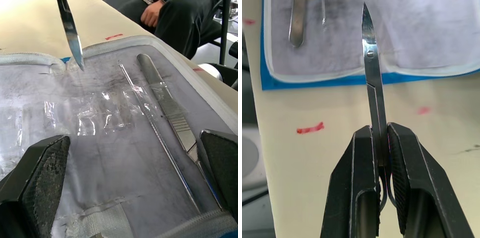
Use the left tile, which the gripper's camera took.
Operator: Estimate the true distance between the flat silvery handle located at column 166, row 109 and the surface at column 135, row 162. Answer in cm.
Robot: about 4.0 cm
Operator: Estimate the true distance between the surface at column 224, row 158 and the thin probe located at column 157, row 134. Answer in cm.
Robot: about 3.6 cm
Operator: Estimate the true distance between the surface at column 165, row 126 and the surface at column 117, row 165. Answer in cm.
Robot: about 3.5 cm
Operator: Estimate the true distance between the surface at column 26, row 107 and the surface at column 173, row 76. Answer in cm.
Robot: about 10.0 cm
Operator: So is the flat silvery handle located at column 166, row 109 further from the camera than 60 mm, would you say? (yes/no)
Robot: yes
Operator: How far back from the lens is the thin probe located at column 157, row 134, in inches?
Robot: about 4.2 in
